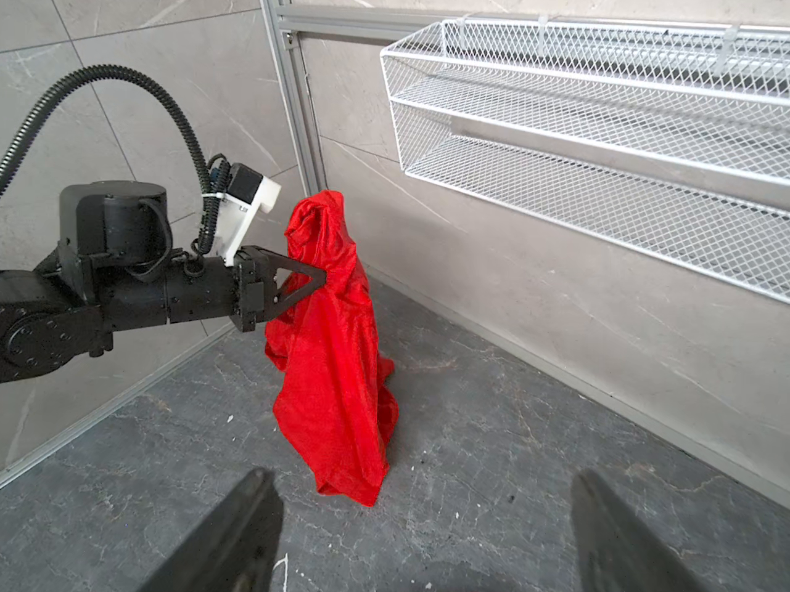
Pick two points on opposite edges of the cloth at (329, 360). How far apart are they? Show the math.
Physical size ≈ 31.0 cm
Edge pixels: (308, 198), (347, 496)
Size in the image = sqrt((347 - 308)^2 + (496 - 198)^2) = 301 px
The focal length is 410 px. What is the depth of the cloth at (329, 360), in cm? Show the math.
Distance from the camera = focal length * physical size / size in the image = 410 * 31.0 / 301 = 42.2 cm
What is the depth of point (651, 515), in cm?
44.8
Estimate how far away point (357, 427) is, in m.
0.447
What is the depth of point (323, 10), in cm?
59.5
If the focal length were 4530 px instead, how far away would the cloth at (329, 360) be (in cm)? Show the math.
Distance from the camera = focal length * physical size / size in the image = 4530 * 31.0 / 301 = 466.5 cm
